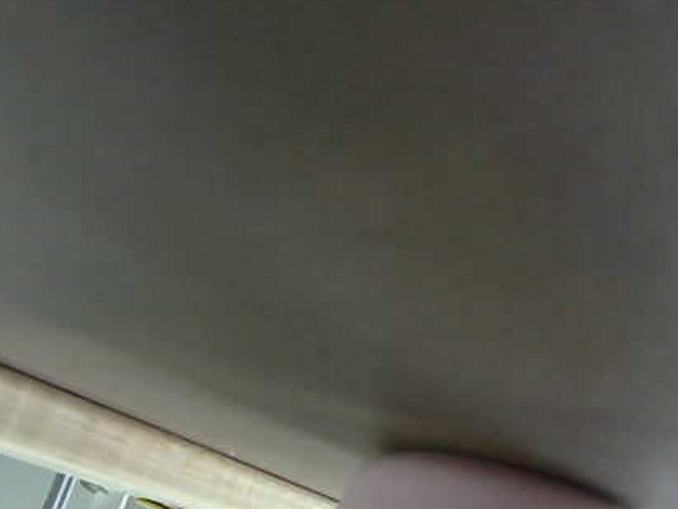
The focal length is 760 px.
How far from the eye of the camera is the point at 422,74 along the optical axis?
0.038 m

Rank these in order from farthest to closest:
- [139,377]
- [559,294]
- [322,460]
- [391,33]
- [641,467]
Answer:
[322,460]
[139,377]
[641,467]
[559,294]
[391,33]

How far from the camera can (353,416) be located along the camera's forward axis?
12.2 cm

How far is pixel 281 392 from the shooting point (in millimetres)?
121

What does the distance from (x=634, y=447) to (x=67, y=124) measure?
0.242 ft

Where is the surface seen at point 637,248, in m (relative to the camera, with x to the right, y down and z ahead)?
(0.019, 0.000, 0.048)

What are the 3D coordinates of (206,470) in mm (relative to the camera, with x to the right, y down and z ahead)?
(-42, 68, 235)

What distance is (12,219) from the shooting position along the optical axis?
0.079m

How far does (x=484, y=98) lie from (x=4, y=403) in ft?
0.596

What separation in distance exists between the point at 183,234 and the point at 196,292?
17mm

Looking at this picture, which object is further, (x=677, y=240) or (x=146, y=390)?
(x=146, y=390)

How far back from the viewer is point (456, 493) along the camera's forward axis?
0.380 ft

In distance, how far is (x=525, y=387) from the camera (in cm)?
8.1

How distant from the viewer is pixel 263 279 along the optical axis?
7.3cm

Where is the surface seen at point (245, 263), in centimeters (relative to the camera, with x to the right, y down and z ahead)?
(-0.9, 0.1, 7.0)

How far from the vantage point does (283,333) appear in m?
0.089

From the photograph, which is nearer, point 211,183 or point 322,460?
point 211,183

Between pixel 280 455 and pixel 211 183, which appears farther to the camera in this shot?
pixel 280 455

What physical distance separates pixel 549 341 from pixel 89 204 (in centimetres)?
4.3

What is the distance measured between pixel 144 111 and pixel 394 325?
35mm

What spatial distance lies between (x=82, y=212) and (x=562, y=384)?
1.97 inches

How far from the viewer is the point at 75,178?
6.4cm

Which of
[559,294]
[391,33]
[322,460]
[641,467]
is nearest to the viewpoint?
[391,33]
